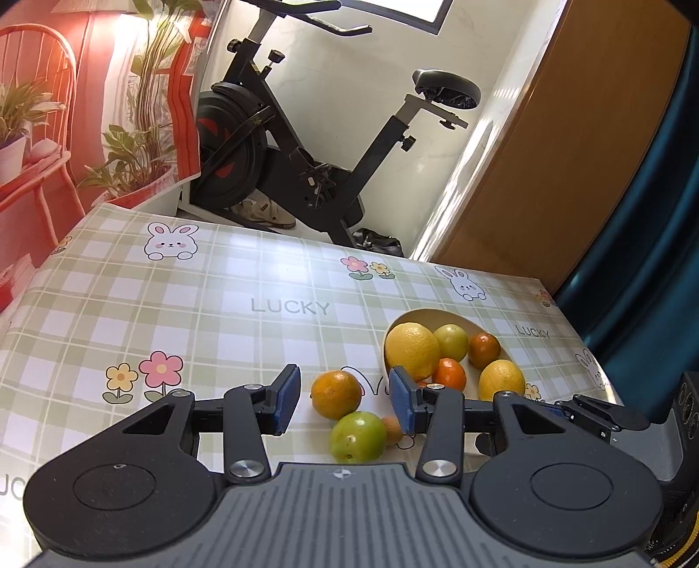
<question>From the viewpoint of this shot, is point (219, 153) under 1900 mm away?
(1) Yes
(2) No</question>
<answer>1</answer>
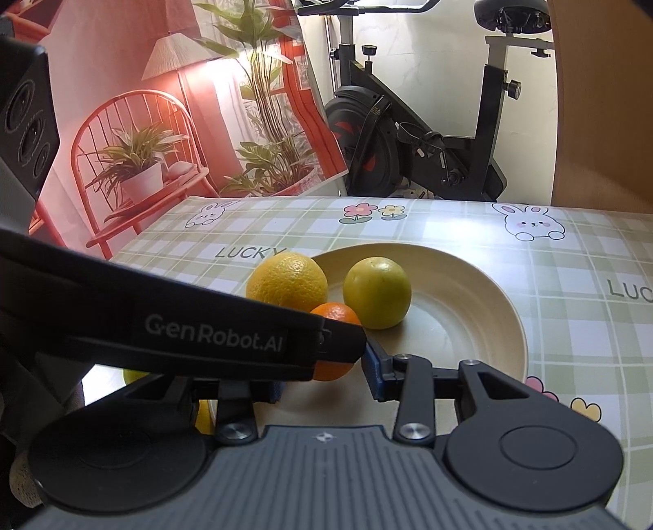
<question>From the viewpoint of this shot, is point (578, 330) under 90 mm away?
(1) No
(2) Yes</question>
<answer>1</answer>
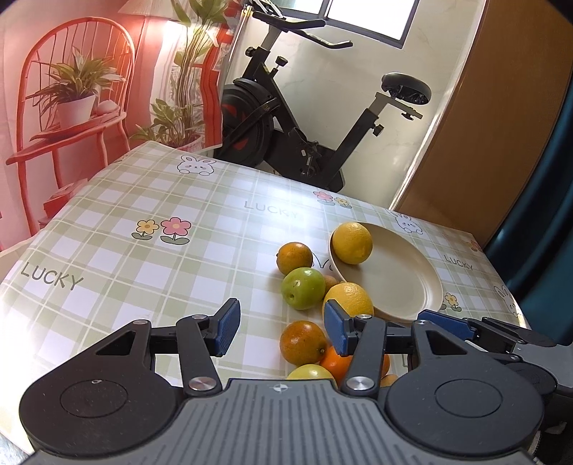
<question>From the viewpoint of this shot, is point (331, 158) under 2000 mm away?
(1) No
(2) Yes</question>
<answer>2</answer>
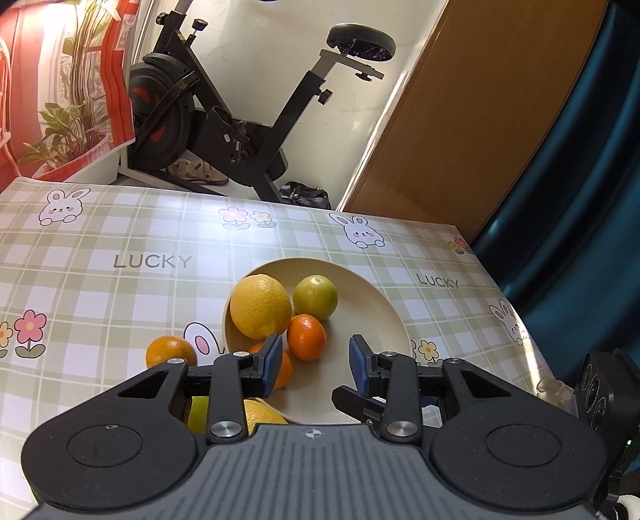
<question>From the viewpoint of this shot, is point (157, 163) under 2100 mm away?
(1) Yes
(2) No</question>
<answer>1</answer>
